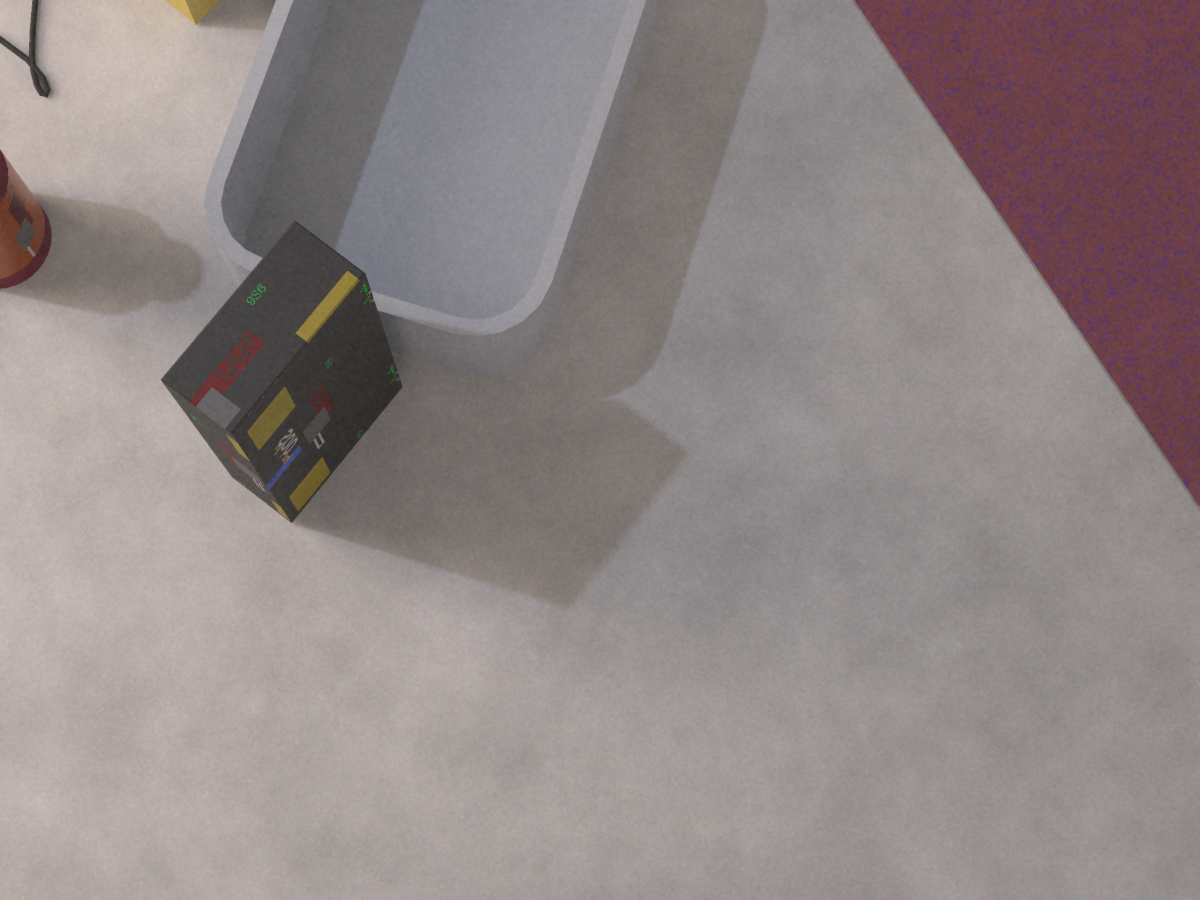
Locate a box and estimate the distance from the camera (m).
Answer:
(288, 372), 0.912 m

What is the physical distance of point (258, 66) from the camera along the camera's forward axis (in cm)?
105.7

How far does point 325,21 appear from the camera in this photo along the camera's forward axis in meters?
1.136

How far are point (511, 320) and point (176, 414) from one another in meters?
0.184

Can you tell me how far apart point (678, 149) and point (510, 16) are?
0.366 feet

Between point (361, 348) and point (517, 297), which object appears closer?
point (361, 348)

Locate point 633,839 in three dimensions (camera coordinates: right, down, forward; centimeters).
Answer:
(1.6, 18.4, 104.5)

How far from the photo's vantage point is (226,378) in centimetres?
90.4

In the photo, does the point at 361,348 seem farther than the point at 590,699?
No

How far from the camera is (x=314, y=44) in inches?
44.53

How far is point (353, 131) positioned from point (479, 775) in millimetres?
331

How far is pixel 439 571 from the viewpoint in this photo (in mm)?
1074

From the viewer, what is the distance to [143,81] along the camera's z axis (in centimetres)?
113.1

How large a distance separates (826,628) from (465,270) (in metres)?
0.252

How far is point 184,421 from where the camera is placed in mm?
1091

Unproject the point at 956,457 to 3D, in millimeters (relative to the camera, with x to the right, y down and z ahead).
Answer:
(175, 4, 1088)

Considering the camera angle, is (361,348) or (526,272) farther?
(526,272)

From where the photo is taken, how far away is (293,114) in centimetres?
112.4
